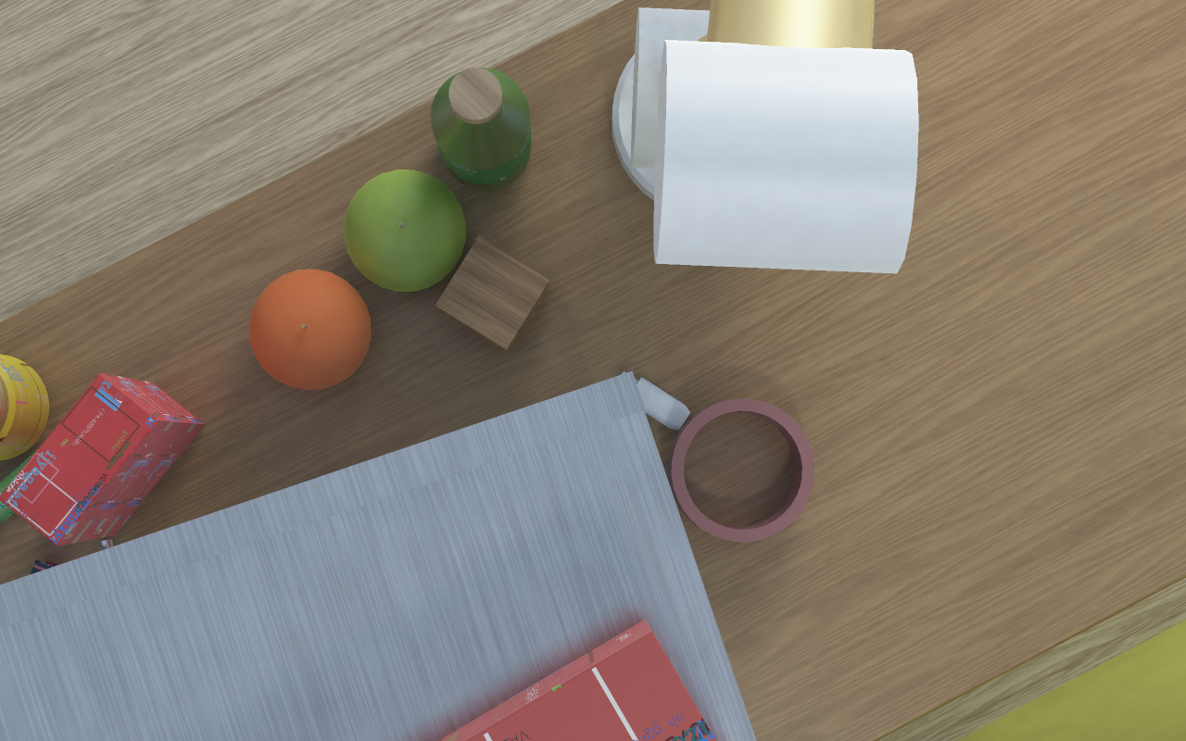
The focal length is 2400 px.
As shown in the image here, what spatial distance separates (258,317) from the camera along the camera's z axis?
4.990 ft

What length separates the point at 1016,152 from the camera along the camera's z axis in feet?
5.222

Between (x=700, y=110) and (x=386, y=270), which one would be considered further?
(x=386, y=270)

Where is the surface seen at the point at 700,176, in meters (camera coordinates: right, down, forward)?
(0.044, -0.081, 0.994)

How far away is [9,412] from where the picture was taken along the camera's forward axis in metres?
1.468

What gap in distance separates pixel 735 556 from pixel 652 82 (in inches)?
13.55

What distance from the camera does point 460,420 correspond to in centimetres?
157.9

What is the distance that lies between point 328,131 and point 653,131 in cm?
96.3

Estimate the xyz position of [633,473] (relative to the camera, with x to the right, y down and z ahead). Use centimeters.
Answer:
(1.7, 4.3, 99.1)

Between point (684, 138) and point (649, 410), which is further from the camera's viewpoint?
point (649, 410)

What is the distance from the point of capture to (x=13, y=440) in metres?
1.499

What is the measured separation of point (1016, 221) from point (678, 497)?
295mm

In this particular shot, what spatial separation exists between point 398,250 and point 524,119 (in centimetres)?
13.2

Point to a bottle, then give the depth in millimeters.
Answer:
[482,128], 1390 millimeters

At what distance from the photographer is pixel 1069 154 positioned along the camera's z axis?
1.592 metres

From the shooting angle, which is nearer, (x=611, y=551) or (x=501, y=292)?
(x=611, y=551)

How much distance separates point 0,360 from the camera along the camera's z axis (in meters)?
1.488

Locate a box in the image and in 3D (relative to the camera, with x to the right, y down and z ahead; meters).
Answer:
(101, 460), at (-0.285, 0.052, 1.389)

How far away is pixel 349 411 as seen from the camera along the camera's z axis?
157.8cm
